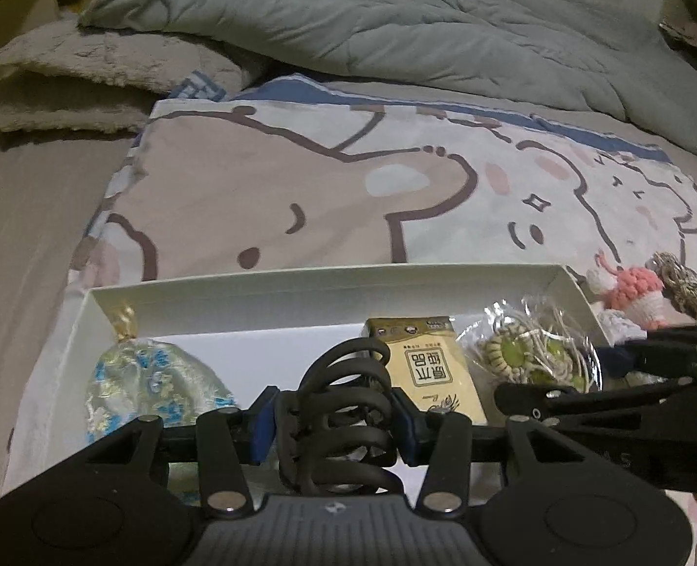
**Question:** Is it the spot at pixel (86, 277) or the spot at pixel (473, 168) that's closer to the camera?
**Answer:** The spot at pixel (86, 277).

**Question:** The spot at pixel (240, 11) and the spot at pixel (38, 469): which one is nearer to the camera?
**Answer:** The spot at pixel (38, 469).

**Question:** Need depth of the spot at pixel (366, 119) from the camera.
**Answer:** Approx. 0.394m.

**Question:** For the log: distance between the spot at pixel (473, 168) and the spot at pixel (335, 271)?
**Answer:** Approx. 0.243m.

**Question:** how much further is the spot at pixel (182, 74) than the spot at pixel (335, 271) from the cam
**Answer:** Approx. 0.185m.

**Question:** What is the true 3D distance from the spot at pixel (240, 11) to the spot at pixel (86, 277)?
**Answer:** Approx. 0.415m.

